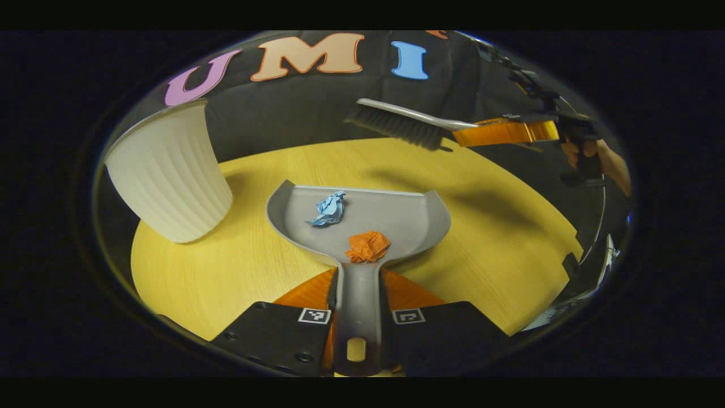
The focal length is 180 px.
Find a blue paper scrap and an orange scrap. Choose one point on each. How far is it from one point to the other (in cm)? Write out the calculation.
Blue paper scrap: pixel (328, 208), depth ≈ 20.7 cm
Orange scrap: pixel (367, 246), depth ≈ 16.9 cm
Offset in the image plane ≈ 6.0 cm
Depth offset = 20.7 - 16.9 = 3.8 cm
Straight-line distance = √(offset in the image plane² + depth offset²) = √(6.0² + 3.8²) = 7.1 cm
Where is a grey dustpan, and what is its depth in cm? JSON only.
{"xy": [396, 212], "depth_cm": 22.6}
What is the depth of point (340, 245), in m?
0.186
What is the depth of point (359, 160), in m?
0.392
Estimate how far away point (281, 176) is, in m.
0.329
